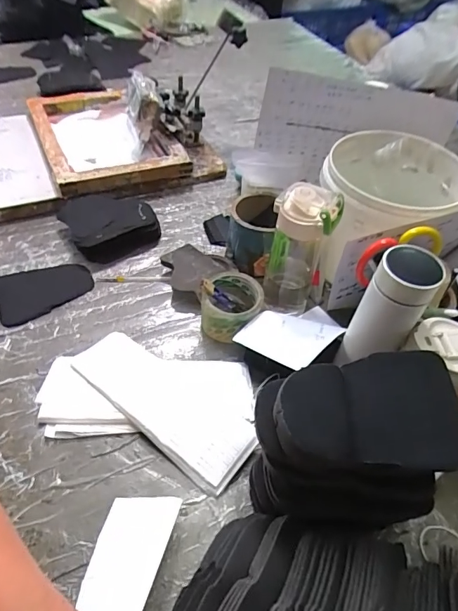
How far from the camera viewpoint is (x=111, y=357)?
0.59 m

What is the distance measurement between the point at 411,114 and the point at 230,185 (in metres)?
0.37

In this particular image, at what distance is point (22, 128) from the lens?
89.4cm

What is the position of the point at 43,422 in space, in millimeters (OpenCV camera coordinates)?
(-231, 146, 523)

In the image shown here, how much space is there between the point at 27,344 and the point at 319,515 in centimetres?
44.9

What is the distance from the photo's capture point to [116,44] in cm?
126.7

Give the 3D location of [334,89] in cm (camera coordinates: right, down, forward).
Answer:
(16.9, -34.8, 67.6)

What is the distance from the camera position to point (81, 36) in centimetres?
119.2

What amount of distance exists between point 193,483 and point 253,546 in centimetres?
10.7

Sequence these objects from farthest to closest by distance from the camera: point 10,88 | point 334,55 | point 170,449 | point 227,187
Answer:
point 334,55 > point 10,88 > point 227,187 > point 170,449

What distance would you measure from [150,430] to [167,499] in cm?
8.8

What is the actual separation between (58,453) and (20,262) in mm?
348

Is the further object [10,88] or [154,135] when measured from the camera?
[10,88]

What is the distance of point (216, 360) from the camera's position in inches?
23.65

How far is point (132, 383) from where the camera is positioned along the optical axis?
21.97 inches

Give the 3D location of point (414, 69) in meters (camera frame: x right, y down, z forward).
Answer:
(0.872, -1.110, 1.977)

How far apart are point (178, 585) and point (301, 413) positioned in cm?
23.2

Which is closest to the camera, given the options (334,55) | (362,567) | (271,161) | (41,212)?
(362,567)

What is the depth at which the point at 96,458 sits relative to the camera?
0.51 meters

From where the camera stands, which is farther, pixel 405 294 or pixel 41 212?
pixel 41 212

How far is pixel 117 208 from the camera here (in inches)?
29.20

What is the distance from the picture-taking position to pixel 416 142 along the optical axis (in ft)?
2.18

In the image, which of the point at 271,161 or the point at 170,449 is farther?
the point at 271,161
